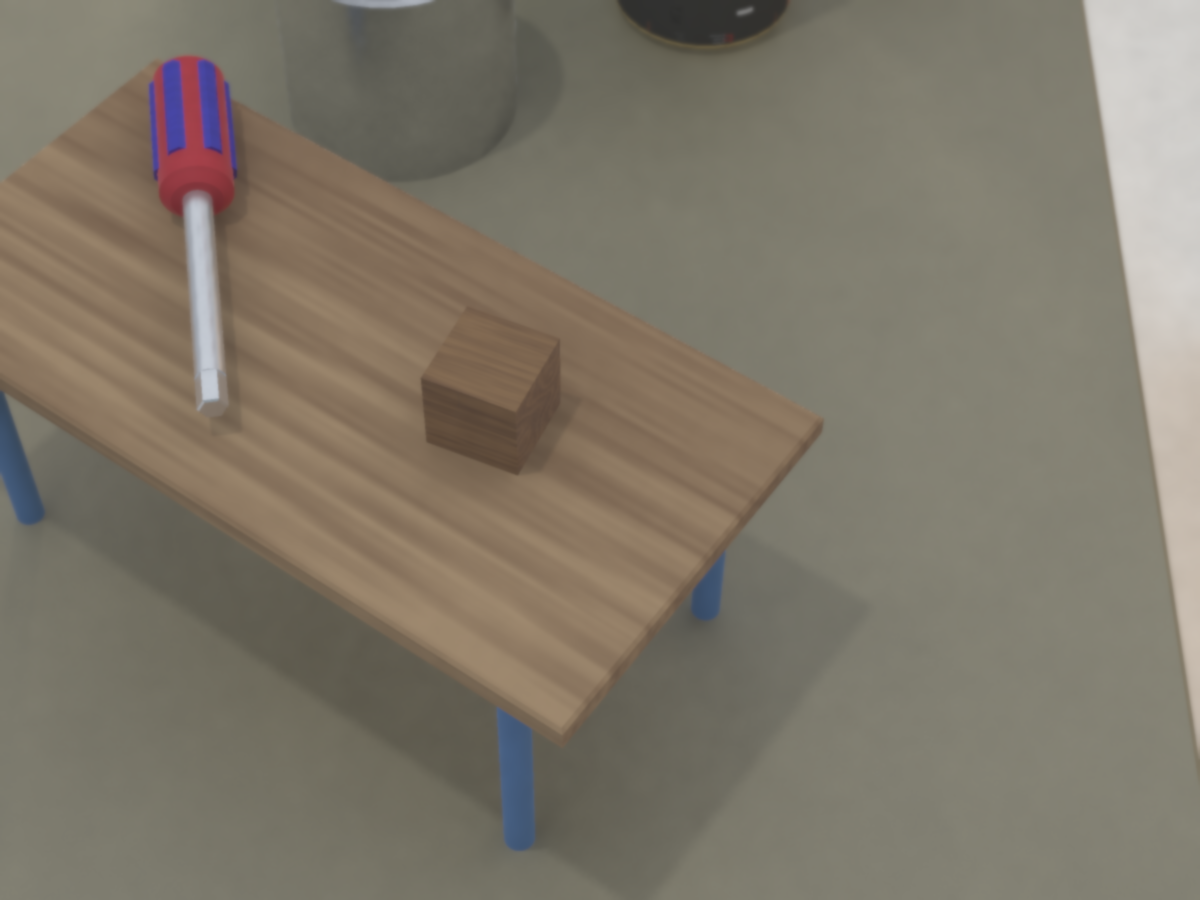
### Quick one: depth of the block seen at (491, 390)?
Close to 499 mm.

### Need depth of the screwdriver seen at (197, 198) from the camera.
552 mm.

### Estimate how far the block seen at (491, 390) lies from the screwdriver seen at (197, 198) in the physical scene.
Around 110 mm, point to point.

### How far does the camera sit from point (33, 583)?
Somewhere near 610 mm.

### Estimate how far point (150, 180) lies from point (474, 632) in the physical scene.
It's about 176 mm.

